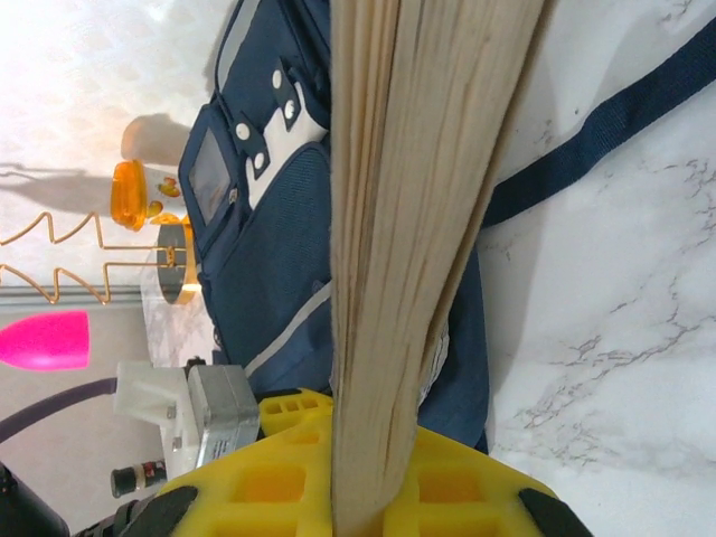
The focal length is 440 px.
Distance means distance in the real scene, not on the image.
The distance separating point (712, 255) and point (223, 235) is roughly 0.386 meters.
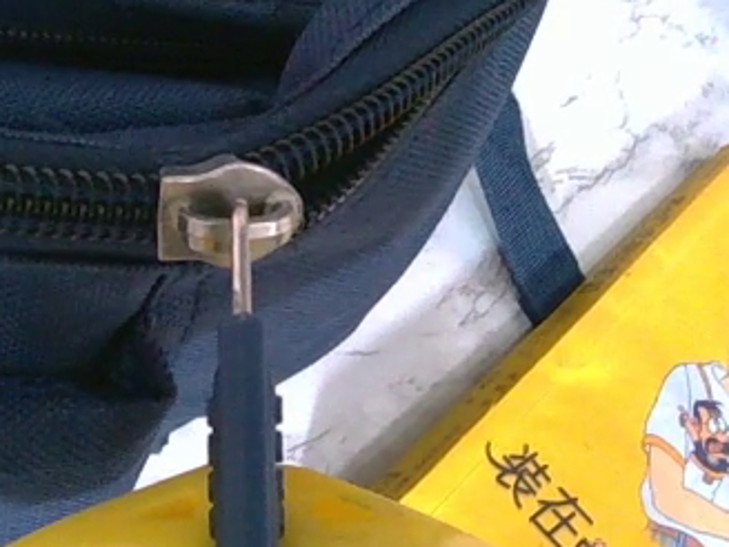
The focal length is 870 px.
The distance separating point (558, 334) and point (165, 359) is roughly 0.130 meters.
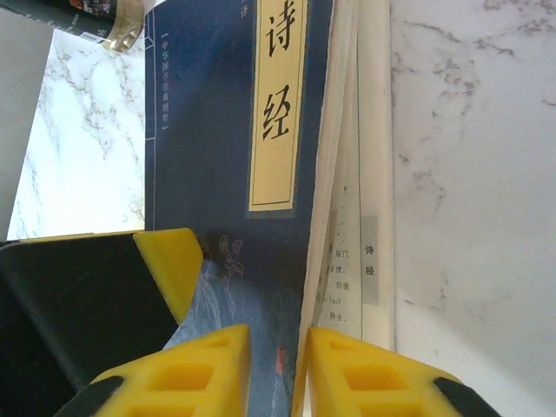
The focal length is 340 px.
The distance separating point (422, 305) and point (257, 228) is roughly 0.060 meters.
